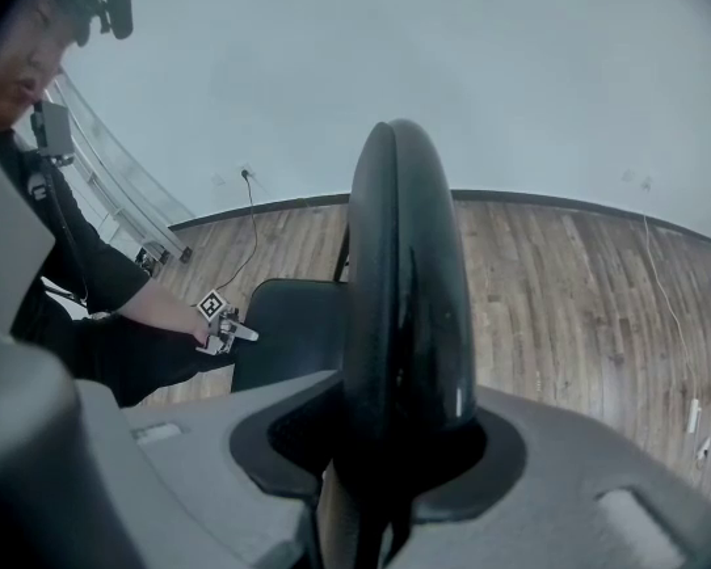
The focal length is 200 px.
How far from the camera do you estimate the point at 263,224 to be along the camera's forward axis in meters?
1.25

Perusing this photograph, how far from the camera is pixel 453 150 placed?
2.422 feet

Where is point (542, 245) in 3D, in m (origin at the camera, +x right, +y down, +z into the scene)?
(0.996, -0.199, 0.783)

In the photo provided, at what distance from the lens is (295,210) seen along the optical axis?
125.4 centimetres

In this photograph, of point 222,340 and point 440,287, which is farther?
point 222,340

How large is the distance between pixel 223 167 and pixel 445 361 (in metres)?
1.43

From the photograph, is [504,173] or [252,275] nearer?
[504,173]

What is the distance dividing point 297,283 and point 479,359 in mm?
769

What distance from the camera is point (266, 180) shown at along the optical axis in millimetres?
1068

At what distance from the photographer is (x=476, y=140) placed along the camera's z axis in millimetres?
662

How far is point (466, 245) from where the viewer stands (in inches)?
35.47

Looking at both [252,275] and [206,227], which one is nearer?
[252,275]

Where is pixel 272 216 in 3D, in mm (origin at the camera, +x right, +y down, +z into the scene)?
(-572, -451, 1270)

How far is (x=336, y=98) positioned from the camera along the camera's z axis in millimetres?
620

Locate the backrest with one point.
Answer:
(402, 289)

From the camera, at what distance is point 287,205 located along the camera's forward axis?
1235 millimetres

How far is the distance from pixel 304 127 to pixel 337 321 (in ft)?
2.85

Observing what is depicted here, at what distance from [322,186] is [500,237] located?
1.04m
